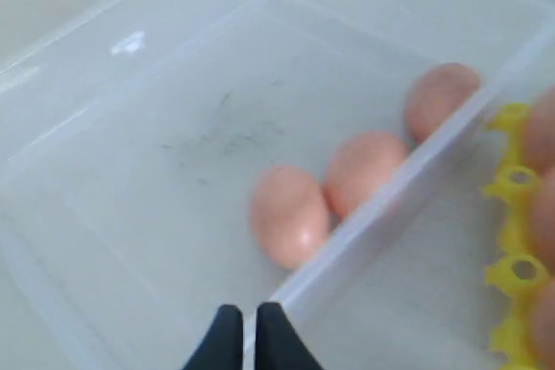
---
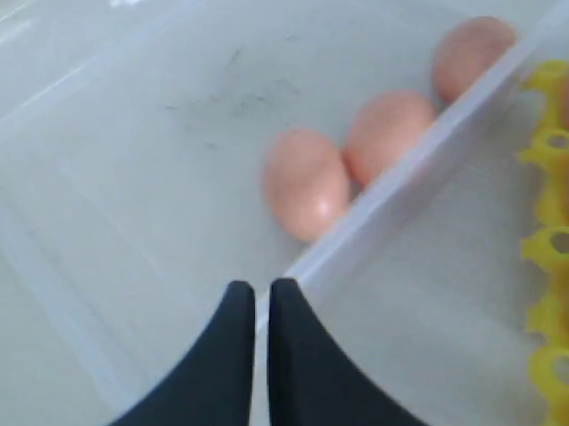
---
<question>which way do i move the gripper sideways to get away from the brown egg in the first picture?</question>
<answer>Left.</answer>
